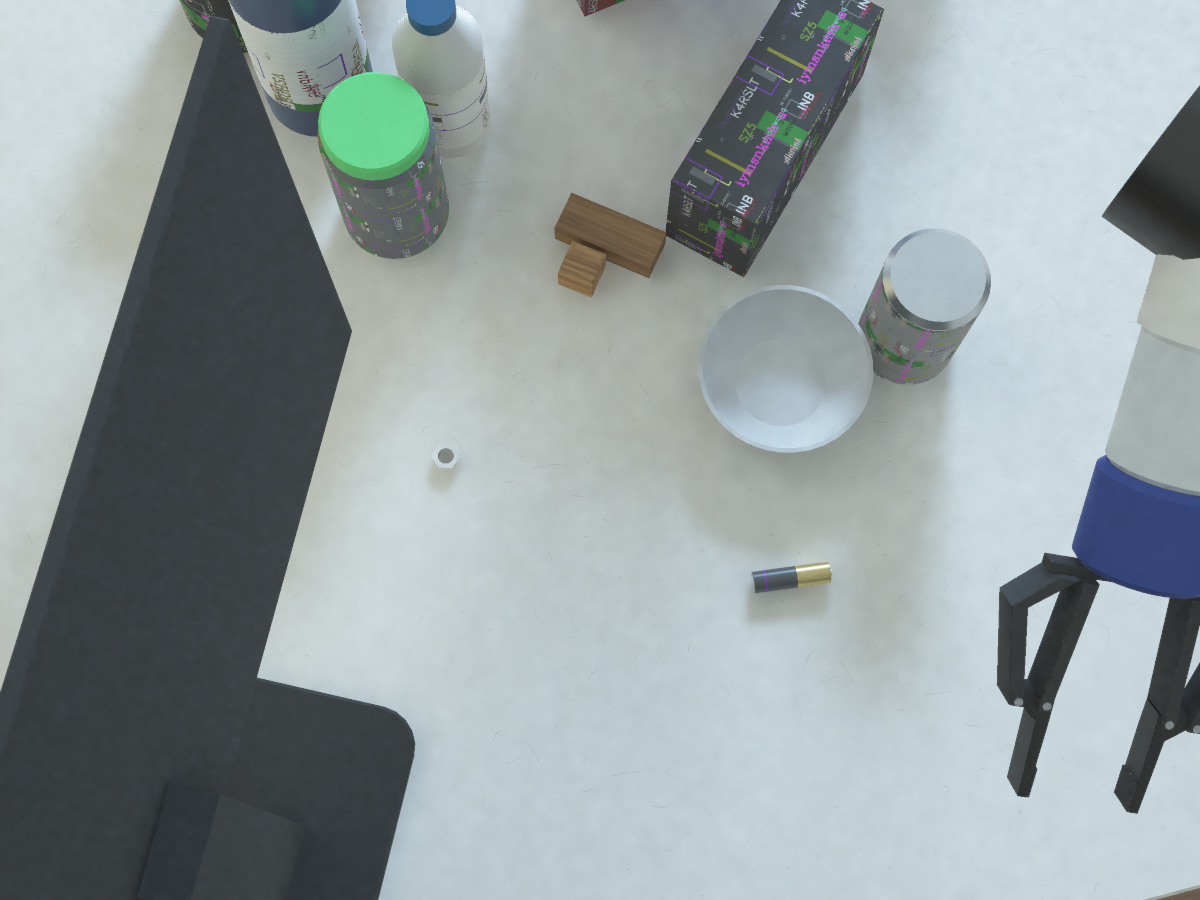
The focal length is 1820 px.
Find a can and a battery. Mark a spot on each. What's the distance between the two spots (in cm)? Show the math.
Can: pixel (924, 304), depth ≈ 110.2 cm
Battery: pixel (791, 577), depth ≈ 116.8 cm
Difference in the image plane ≈ 18.5 cm
Depth difference = 116.8 - 110.2 = 6.6 cm
Total distance = √(difference in the image plane² + depth difference²) = √(18.5² + 6.6²) = 19.6 cm
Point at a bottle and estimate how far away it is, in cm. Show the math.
Pixel: (446, 71)
Edges: (406, 81), (485, 72)
Apparent span = √((485 - 406)² + (81 - 72)²) = 80 px
True span ≈ 5.2 cm
Distance from the camera = focal length × true span / apparent span = 1820 × 5.2 / 80 = 118.3 cm
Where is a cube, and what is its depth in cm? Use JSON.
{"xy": [581, 269], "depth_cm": 120.9}
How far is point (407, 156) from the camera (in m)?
1.10
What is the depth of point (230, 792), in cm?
113.5
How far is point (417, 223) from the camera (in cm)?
118.5
